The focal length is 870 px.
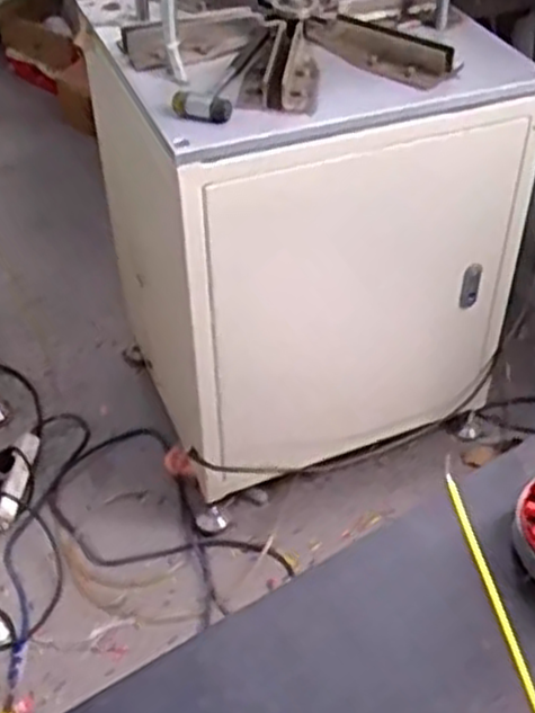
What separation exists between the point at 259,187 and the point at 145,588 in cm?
71.4

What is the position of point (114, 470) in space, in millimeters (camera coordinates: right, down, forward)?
(-272, 202, 1590)

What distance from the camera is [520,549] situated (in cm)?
56.5

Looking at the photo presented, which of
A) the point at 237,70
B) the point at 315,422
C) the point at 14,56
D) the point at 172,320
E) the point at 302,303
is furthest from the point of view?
the point at 14,56

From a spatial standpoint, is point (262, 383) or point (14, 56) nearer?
point (262, 383)

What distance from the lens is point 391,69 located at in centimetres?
113.0

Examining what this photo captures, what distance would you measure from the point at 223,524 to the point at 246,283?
0.48 m

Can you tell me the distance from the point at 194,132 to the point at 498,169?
1.484ft

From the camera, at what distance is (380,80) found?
113.5 cm

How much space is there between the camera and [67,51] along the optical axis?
95.22 inches

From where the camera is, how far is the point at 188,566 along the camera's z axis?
1.47 meters

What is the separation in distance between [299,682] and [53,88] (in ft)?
7.22

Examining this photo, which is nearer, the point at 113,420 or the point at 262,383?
the point at 262,383

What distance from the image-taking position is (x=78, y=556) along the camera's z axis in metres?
1.47

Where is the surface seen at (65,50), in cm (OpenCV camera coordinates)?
(-56.0, -85.3, 241.5)

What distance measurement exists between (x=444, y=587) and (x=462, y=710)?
0.07 meters

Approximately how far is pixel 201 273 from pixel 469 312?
45.5 centimetres

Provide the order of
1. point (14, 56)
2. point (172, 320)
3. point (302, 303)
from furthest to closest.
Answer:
point (14, 56) → point (172, 320) → point (302, 303)

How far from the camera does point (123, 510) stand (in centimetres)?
153.0

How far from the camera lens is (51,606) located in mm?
1423

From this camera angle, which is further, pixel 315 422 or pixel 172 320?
pixel 172 320

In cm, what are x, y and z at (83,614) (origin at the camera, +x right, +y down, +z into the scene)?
(-28.6, 40.2, 141.0)

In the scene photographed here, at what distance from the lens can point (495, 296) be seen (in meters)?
1.36
